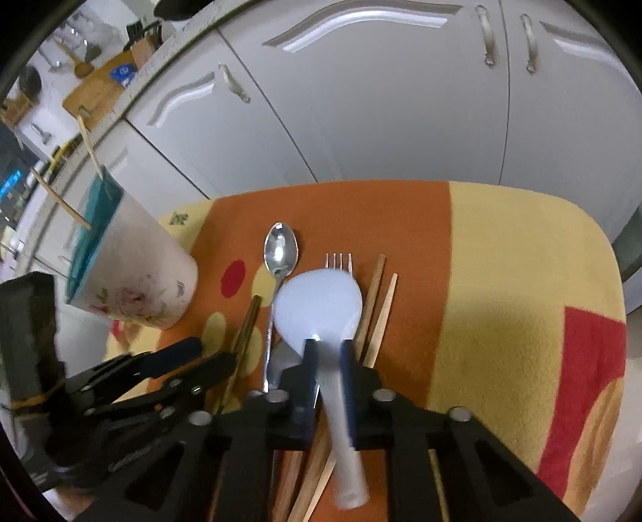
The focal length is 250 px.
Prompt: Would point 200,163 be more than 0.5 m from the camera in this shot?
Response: yes

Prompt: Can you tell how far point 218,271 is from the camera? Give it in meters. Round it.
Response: 0.22

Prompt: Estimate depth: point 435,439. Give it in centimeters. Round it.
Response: 6

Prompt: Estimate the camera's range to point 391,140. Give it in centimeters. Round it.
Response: 41

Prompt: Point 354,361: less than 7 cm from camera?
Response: no

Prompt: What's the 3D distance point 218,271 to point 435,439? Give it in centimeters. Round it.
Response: 22

